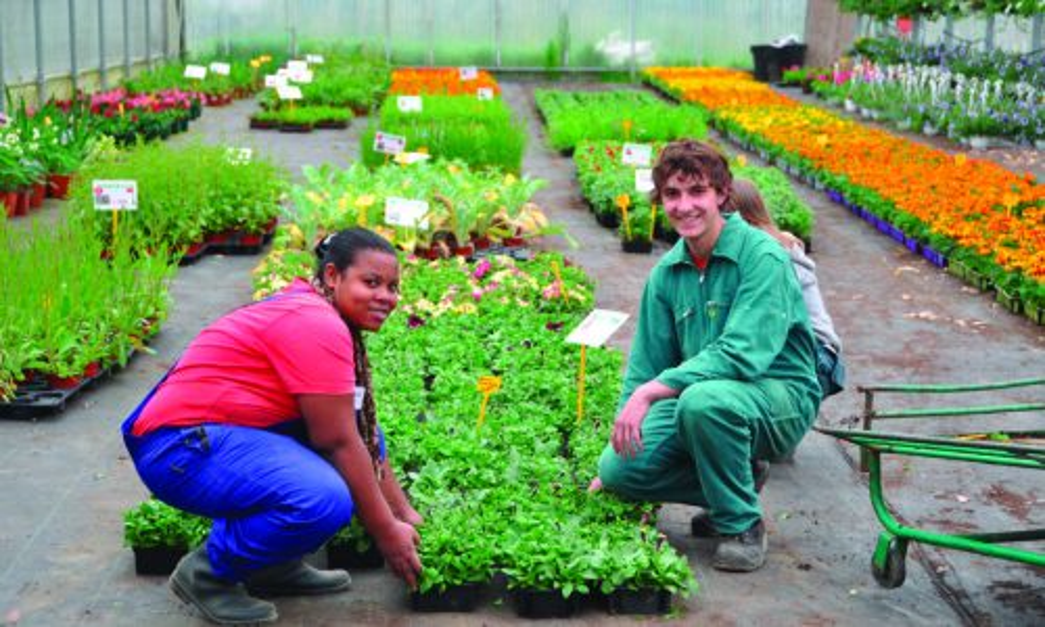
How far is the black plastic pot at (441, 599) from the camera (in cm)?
393.4
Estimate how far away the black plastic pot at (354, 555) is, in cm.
421.1
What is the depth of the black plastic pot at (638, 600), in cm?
393.9
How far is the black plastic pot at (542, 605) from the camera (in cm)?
390.6
